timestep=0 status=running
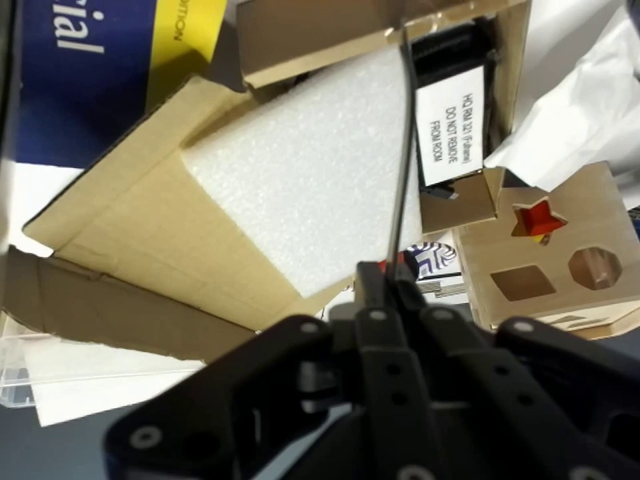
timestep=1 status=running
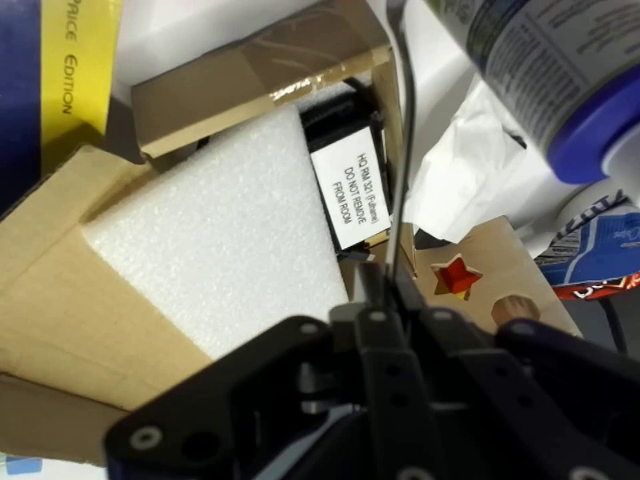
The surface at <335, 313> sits 14.8 cm from the camera.
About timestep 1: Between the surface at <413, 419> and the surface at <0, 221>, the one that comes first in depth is the surface at <413, 419>.
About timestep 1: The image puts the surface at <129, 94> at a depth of 23.5 cm.
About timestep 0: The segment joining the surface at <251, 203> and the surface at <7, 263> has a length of 11.7 cm.
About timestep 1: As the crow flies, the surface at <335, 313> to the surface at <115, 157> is 12.2 cm.
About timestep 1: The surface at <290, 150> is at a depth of 23.9 cm.
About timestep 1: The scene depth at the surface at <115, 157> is 20.4 cm.
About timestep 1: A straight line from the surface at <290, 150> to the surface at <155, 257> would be 8.5 cm long.
